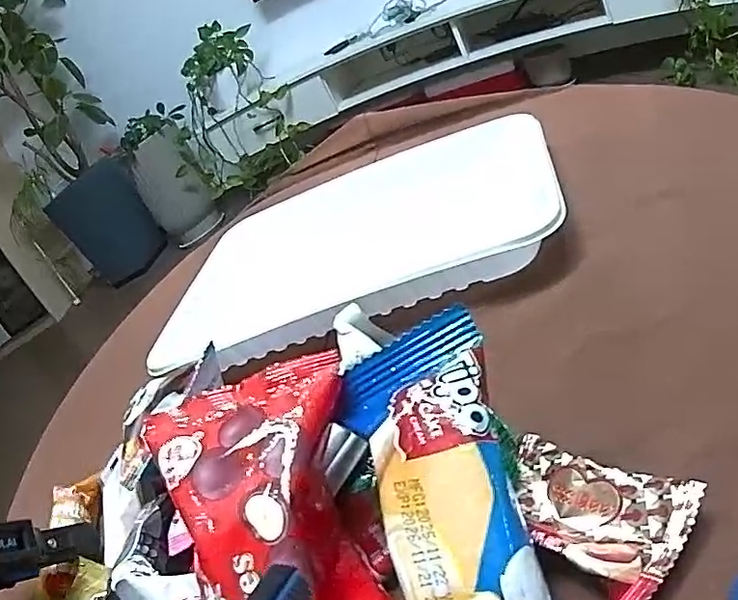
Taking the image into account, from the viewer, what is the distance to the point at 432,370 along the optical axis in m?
0.185

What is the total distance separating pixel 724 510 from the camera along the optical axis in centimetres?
18.0

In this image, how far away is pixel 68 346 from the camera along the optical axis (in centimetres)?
250.1

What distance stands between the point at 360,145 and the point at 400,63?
163.4 cm

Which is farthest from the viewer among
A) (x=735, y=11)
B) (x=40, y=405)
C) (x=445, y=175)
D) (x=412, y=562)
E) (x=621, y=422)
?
(x=40, y=405)

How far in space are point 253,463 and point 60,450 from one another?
1.357 feet

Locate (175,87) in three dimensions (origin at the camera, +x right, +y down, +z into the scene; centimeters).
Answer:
(-86.0, -91.8, 234.6)

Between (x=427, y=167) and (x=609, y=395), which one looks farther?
(x=427, y=167)

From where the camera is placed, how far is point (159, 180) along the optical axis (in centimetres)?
235.0

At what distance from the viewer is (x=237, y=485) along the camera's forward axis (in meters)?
0.175

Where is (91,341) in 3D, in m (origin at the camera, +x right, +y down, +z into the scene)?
(-1.199, 0.124, 2.351)

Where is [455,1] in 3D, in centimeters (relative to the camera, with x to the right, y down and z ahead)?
(24.7, -109.4, 196.1)

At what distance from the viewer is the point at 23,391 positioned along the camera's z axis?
8.103ft

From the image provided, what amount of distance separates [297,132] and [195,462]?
2127 mm

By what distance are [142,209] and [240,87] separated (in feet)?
2.270

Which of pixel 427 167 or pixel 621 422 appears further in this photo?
pixel 427 167

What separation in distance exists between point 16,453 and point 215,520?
2335 mm

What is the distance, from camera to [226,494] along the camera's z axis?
17.4 centimetres

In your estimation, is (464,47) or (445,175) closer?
(445,175)

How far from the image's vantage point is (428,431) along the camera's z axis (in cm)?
17.0

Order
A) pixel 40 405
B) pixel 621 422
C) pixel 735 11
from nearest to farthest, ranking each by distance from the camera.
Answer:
pixel 621 422 < pixel 735 11 < pixel 40 405

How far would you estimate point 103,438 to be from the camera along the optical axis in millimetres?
463

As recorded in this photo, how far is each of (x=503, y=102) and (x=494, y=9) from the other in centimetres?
160.2
